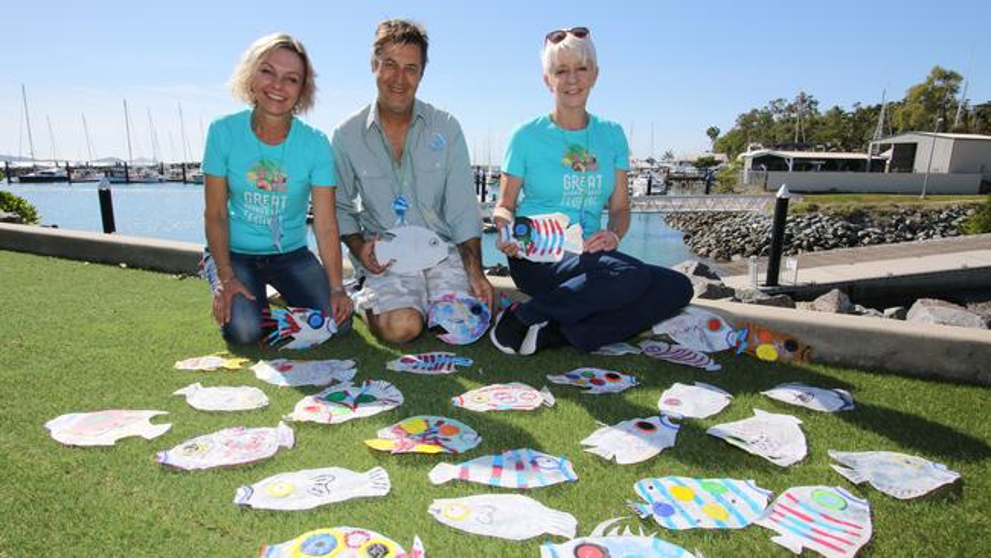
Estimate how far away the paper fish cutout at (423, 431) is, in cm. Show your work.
Endpoints: (365, 440), (481, 439)
Real span ≈ 37.8 cm
Apparent span = sqrt((481 - 365)^2 + (440 - 439)^2) = 116 px
Focal length ≈ 600 px
Distance = focal length * real span / apparent span = 600 * 37.8 / 116 = 195.5 cm
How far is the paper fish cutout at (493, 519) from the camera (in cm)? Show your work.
Endpoints: (431, 516), (574, 517)
Real span ≈ 36.5 cm
Apparent span = sqrt((574 - 431)^2 + (517 - 516)^2) = 143 px
Distance = focal length * real span / apparent span = 600 * 36.5 / 143 = 153.1 cm
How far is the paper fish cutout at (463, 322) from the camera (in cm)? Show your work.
Endpoints: (427, 317), (491, 317)
Real span ≈ 32.6 cm
Apparent span = 491 - 427 = 64 px
Distance = focal length * real span / apparent span = 600 * 32.6 / 64 = 305.6 cm
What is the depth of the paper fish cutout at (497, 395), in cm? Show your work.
Endpoints: (451, 400), (555, 399)
Real span ≈ 40.0 cm
Apparent span = sqrt((555 - 451)^2 + (400 - 399)^2) = 104 px
Distance = focal length * real span / apparent span = 600 * 40.0 / 104 = 230.8 cm
